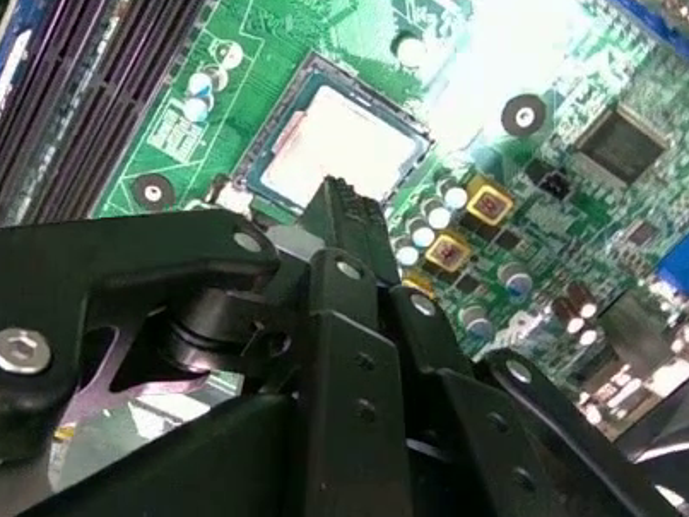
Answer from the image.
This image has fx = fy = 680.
(1) how much behind the spot at pixel (530, 502) is the spot at pixel (665, 514)
Solution: 2.1 cm
(2) Judging by depth only, is the spot at pixel (474, 432) nearer to the viewer than the spot at pixel (334, 149)? Return a boolean.
Solution: True
(3) The spot at pixel (187, 375) closer than 19 cm to the lens? Return a boolean.
Solution: True
(4) How far would I have to move to get from the spot at pixel (187, 375) to the spot at pixel (595, 98) in a straight line?
Solution: 13.9 cm
(5) Depth of the spot at pixel (595, 98) from the viewer?
Solution: 19.0 cm
(6) I want to know how far the spot at pixel (530, 502) is from the spot at pixel (575, 372).
Solution: 16.5 cm
(7) Tell me the distance from the viewpoint to the spot at pixel (575, 372).
Solution: 23.8 cm
